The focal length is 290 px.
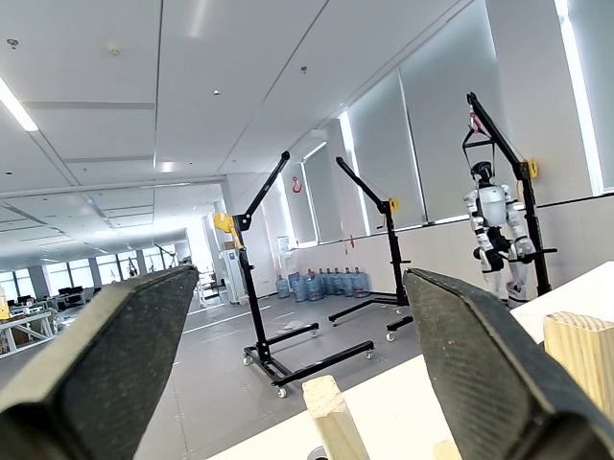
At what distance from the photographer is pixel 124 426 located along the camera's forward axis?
0.217 ft

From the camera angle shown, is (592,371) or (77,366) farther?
(592,371)

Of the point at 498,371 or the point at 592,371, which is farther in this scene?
the point at 592,371

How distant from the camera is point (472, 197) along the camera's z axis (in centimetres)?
195.4

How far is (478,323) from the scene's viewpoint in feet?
0.205

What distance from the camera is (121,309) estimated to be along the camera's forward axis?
64mm

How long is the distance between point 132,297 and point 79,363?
16 millimetres

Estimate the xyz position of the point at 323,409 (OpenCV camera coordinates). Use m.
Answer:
(0.009, 0.083, 0.152)

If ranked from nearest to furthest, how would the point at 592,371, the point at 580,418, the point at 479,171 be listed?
the point at 580,418, the point at 592,371, the point at 479,171

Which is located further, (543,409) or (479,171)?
(479,171)

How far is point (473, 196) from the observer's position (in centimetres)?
195.4

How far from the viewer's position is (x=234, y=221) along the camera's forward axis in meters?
2.150

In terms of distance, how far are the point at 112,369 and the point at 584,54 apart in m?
2.940

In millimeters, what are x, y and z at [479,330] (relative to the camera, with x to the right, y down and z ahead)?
(37, 17, 63)

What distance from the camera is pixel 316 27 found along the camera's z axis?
89.57 inches

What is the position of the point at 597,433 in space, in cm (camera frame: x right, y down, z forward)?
(4.8, 3.0, 4.7)

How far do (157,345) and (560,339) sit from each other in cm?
24.6

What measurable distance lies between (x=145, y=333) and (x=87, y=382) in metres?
0.015

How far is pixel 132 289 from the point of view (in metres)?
0.068

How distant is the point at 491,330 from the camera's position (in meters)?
0.061

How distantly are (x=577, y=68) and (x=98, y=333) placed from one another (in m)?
2.934

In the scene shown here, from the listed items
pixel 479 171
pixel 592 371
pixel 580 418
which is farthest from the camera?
pixel 479 171
